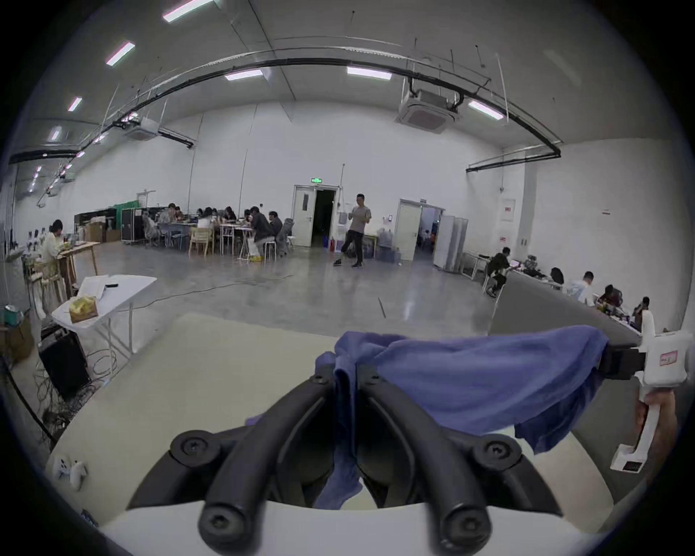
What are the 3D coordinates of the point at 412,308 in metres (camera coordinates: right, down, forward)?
(0.983, 0.452, 3.024)

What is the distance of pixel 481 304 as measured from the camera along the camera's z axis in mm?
3683

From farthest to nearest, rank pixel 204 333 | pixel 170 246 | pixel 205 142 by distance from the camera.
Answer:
pixel 205 142 > pixel 170 246 > pixel 204 333

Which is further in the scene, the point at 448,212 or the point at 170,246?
the point at 448,212

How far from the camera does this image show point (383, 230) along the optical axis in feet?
21.787

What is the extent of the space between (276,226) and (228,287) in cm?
229.0

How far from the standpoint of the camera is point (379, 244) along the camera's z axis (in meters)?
6.433

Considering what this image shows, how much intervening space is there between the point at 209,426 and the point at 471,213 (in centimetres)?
869.7

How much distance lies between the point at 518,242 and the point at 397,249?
4.679m

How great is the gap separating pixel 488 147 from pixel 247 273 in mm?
9446

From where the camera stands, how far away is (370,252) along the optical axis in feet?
21.289

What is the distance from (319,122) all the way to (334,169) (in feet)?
6.161

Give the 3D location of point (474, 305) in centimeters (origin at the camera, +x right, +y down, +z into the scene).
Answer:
(251.8, 52.9, 356.7)

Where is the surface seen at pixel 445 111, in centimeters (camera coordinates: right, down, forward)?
(165.9, -285.7, 247.9)

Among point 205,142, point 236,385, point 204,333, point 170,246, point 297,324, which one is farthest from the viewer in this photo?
point 205,142

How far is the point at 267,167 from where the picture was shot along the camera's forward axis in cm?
608.1

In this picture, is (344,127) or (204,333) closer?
(204,333)

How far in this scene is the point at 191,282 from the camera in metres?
2.707

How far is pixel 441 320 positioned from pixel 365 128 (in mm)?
6567

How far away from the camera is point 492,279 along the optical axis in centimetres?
446.0

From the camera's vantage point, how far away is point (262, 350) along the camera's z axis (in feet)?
2.894

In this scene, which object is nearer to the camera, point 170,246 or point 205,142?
point 170,246

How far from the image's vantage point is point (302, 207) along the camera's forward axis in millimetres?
6658
